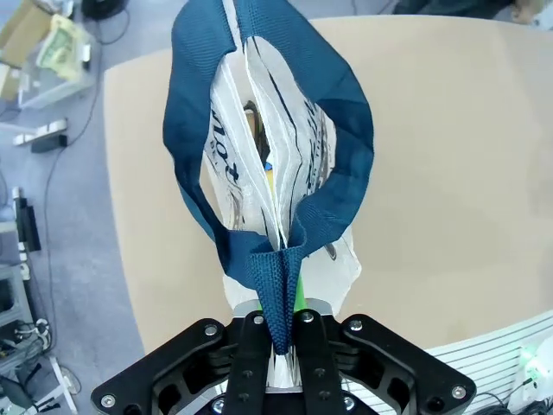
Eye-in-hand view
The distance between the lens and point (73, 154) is 148.7 centimetres.
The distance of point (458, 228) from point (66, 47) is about 177.0 centimetres.
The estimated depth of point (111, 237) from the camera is 149.2 centimetres.
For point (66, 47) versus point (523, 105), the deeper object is point (66, 47).
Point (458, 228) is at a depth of 46.2 centimetres.
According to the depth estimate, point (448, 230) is 46.5 centimetres from the camera.
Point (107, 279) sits 151.9 centimetres from the camera.
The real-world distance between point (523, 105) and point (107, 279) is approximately 184.9 centimetres.
